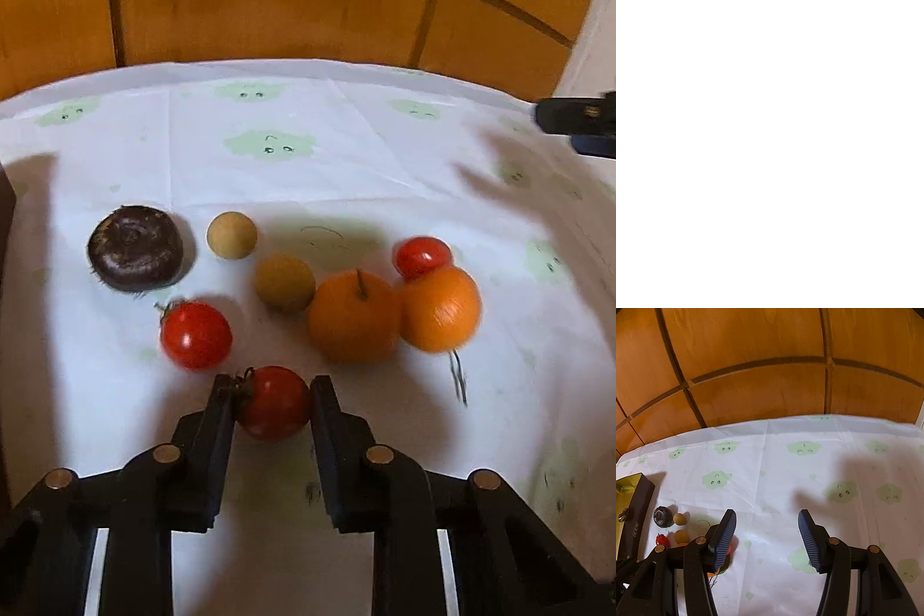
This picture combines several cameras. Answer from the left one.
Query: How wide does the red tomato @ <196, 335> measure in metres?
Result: 0.029 meters
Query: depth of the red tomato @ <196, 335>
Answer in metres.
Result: 0.132 meters
